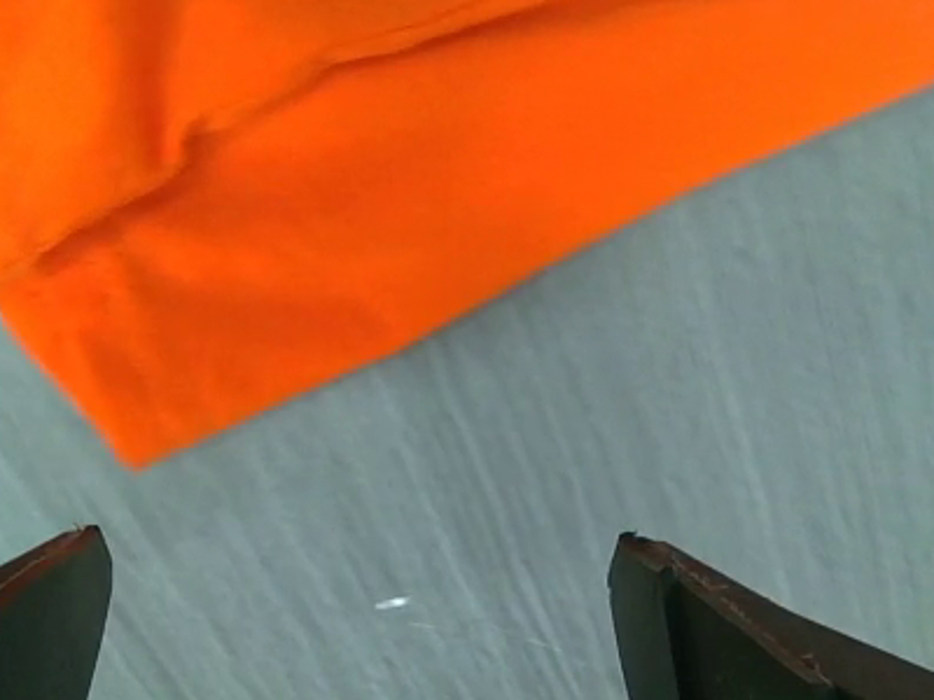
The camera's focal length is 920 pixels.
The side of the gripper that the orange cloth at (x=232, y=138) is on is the left.
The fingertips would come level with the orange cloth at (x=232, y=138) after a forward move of 8.6 centimetres.
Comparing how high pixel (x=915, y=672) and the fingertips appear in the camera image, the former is lower.
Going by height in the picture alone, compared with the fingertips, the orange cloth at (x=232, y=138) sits higher.
